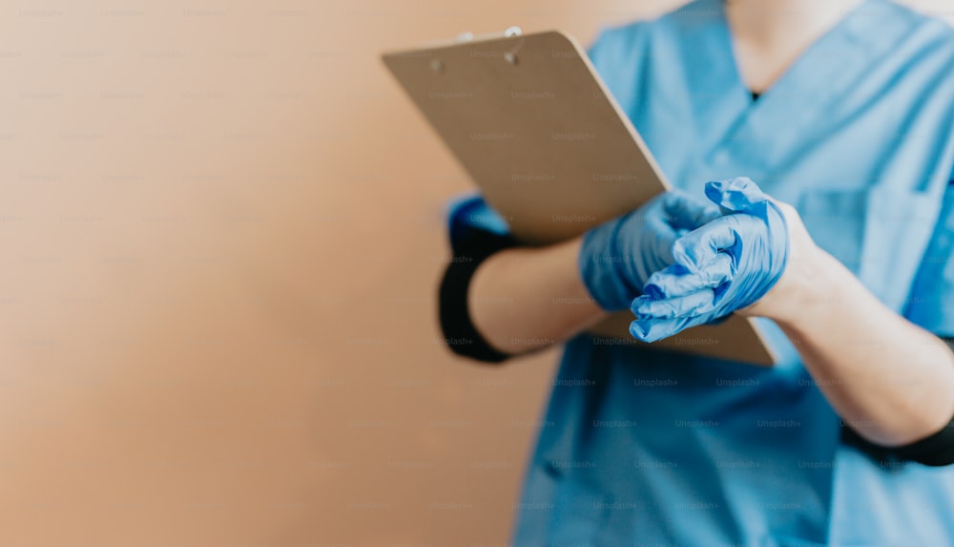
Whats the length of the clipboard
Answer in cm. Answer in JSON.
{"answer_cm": 32}
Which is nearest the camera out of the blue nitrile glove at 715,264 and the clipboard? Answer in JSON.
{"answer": "blue nitrile glove"}
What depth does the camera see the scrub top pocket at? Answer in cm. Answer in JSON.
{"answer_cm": 75}
